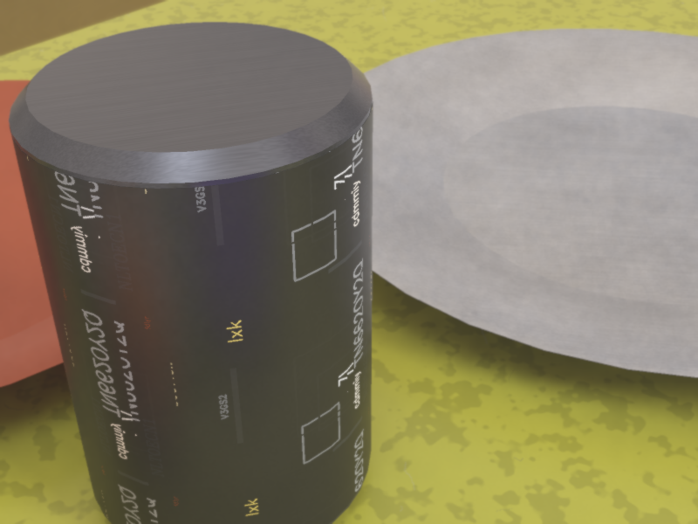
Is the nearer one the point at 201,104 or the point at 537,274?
the point at 201,104

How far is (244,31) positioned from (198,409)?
0.086 metres

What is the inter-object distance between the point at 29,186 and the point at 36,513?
99mm

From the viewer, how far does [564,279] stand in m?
0.319

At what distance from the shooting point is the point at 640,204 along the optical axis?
359 millimetres

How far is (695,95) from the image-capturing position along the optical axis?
1.410ft

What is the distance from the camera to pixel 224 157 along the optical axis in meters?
0.169

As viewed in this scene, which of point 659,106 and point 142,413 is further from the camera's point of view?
point 659,106

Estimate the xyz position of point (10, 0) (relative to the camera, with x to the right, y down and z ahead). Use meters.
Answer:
(-0.918, -0.708, 2.578)

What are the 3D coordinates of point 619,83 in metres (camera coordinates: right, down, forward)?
(0.125, -0.083, 0.440)

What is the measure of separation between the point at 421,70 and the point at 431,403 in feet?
0.672

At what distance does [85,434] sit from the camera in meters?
0.220

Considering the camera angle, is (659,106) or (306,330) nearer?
(306,330)

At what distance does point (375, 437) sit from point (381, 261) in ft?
0.203

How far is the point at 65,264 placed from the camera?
0.613 ft

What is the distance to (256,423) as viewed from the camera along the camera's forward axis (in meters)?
0.201

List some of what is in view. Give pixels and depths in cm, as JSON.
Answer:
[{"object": "can", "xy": [208, 267], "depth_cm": 17.7}]

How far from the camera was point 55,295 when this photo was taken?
198mm
